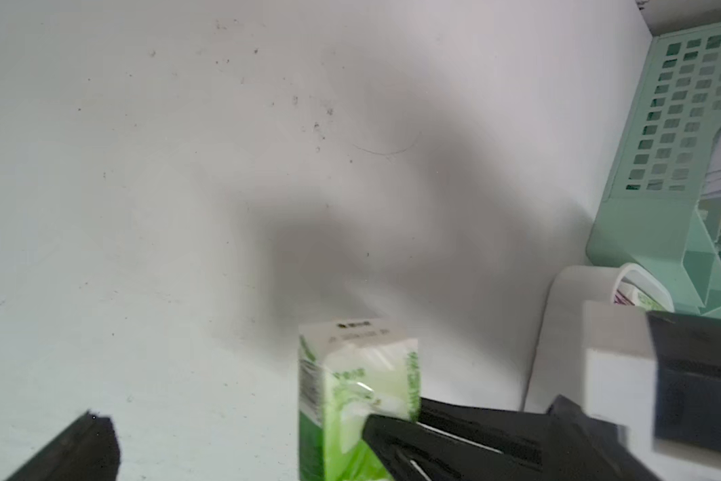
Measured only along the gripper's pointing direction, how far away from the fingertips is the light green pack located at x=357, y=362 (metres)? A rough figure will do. Looks like 0.09 m.
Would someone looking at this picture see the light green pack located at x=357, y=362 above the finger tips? Yes.
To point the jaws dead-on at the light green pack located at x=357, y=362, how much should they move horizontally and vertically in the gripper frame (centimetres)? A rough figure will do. Move 1 cm right and 8 cm down.
